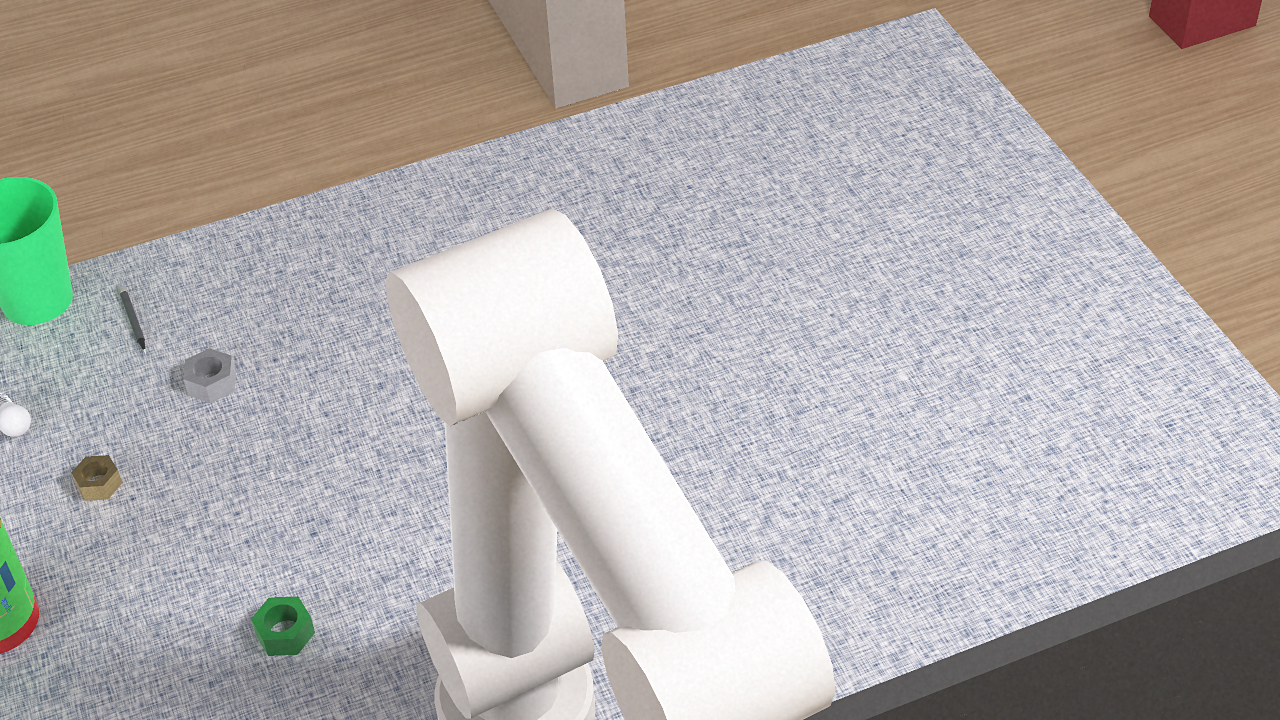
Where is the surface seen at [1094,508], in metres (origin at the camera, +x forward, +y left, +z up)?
(1.513, -0.350, -0.114)

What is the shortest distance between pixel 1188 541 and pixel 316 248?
787 millimetres

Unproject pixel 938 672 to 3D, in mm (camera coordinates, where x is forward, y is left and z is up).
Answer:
(1234, -188, -196)

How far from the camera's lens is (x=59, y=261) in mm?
1668

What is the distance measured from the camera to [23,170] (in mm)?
3278

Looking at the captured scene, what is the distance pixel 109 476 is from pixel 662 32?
2.082 m

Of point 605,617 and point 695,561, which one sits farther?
point 605,617

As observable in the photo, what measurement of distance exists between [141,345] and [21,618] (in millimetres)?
298

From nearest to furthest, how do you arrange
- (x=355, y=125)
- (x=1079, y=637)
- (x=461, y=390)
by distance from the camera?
1. (x=461, y=390)
2. (x=1079, y=637)
3. (x=355, y=125)

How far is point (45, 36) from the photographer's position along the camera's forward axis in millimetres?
3531

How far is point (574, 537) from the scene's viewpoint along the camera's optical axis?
1.009m

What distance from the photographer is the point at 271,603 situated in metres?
1.455

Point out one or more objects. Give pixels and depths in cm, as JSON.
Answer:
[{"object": "bulb", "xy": [13, 417], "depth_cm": 159.0}, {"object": "nut", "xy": [207, 367], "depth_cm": 164.1}]

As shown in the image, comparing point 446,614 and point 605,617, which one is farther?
point 605,617

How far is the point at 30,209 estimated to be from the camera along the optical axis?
1688 mm

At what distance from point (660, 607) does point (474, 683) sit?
12.61 inches

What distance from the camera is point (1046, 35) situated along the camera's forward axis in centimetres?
342.0

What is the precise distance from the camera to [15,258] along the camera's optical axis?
162.6cm
